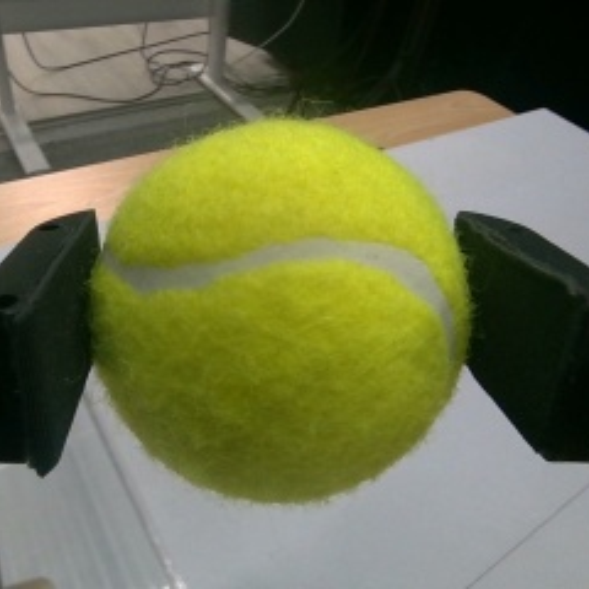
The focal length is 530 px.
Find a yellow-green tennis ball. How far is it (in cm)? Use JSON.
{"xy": [281, 288], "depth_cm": 7.8}
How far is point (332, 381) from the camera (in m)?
0.080
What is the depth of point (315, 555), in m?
0.230
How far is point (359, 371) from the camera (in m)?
0.080
